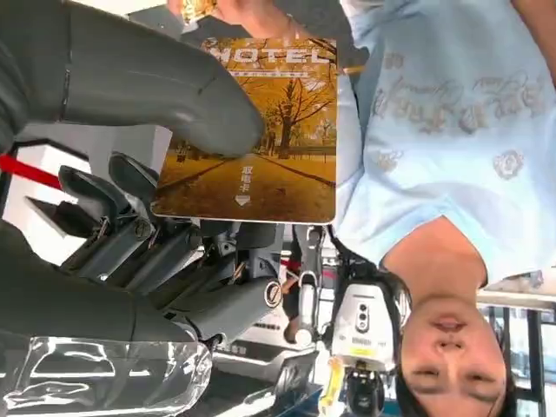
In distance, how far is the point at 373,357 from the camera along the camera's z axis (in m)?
1.72

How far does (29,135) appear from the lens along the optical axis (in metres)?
3.01

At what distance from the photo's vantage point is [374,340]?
173.8cm

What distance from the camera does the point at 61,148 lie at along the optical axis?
10.350 feet

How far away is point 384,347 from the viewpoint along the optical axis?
172.1cm

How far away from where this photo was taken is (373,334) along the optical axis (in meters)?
1.75

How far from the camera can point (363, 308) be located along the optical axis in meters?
1.79
